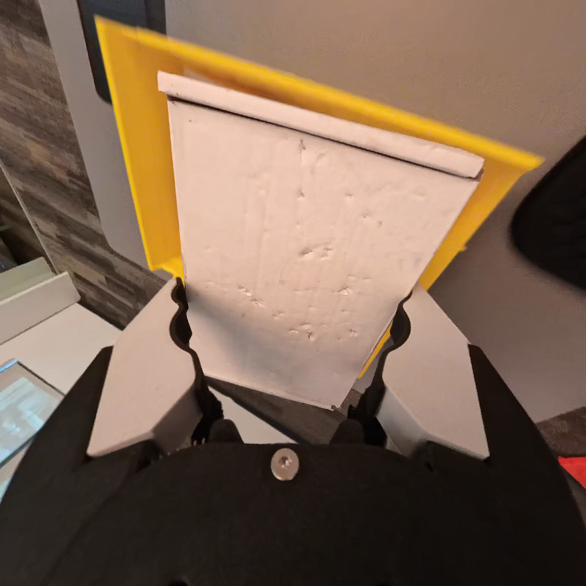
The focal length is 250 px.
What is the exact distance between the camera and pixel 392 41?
0.603ft

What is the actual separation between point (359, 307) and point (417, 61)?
20.3 centimetres

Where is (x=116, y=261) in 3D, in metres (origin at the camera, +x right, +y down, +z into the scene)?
(-1.417, -0.256, 1.976)

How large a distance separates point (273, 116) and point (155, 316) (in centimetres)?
8.2

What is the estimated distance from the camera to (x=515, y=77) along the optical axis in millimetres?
169

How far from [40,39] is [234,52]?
1.70 m

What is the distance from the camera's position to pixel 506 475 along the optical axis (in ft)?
0.17

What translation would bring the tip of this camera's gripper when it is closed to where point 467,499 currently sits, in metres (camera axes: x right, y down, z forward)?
(0.035, 0.055, -0.105)

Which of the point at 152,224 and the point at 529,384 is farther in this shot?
the point at 529,384

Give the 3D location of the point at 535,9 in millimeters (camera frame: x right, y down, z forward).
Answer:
(149, -174, 151)

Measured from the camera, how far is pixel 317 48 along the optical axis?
0.667 feet

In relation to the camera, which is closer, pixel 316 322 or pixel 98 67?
pixel 316 322

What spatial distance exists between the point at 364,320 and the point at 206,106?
0.339 feet

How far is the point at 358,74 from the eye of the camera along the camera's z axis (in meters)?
0.20

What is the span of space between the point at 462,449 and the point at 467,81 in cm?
24.3

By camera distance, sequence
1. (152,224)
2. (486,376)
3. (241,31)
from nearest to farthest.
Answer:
1. (486,376)
2. (241,31)
3. (152,224)

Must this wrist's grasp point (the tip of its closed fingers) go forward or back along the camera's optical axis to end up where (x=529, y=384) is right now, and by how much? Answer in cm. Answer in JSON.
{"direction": "forward", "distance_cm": 14.0}

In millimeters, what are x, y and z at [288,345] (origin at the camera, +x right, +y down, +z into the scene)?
(-2, 29, 135)

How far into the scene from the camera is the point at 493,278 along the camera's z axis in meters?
0.24

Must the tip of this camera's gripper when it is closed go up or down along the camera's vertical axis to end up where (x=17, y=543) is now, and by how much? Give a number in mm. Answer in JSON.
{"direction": "down", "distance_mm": 59}

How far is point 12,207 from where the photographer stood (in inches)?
88.09

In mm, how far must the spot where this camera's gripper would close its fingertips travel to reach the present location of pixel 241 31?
231

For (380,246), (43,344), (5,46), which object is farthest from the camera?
(43,344)

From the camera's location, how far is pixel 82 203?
172.7cm

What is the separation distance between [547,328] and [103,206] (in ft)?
2.14

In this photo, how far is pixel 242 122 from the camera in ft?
0.26

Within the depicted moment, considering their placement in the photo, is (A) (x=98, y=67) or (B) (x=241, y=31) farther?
(A) (x=98, y=67)
